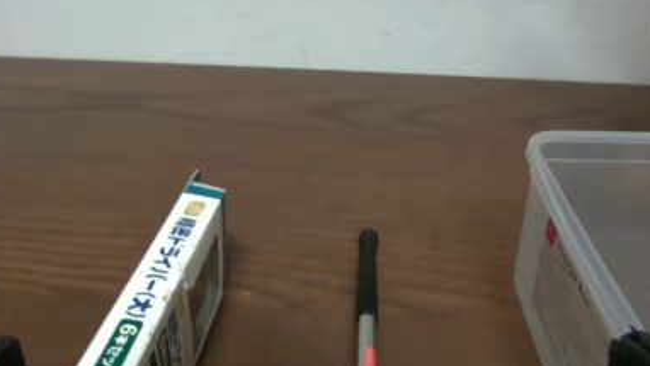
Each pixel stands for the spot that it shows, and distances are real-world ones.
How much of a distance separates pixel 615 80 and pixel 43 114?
584 millimetres

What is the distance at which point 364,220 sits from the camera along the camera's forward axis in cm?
39.5

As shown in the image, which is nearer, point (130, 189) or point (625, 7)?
point (130, 189)

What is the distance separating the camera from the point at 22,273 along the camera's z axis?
349 millimetres

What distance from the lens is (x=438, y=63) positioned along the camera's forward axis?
59.1 cm

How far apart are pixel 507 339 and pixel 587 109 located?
323 millimetres

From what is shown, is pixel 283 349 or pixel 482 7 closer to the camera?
pixel 283 349

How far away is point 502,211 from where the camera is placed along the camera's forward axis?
1.327 feet

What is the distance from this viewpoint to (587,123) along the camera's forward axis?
0.516 meters

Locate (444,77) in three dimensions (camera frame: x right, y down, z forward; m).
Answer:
(0.132, -0.116, 0.601)

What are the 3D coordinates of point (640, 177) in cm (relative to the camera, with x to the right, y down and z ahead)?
(17.2, -0.3, 29.6)

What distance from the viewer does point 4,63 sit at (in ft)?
2.035

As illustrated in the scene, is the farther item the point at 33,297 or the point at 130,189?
the point at 130,189

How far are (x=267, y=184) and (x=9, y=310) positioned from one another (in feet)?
0.623

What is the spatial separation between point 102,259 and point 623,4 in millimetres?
525

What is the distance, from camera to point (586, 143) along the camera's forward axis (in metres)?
0.285

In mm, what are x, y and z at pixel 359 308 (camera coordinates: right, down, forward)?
(20, 70, 309)

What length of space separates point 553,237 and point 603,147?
71 millimetres

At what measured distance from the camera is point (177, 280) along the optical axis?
24.0cm

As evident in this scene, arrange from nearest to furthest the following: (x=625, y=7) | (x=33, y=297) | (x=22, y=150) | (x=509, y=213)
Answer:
(x=33, y=297), (x=509, y=213), (x=22, y=150), (x=625, y=7)

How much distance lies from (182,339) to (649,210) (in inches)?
10.32

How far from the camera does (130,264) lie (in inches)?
14.04

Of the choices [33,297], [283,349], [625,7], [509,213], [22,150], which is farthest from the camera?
[625,7]
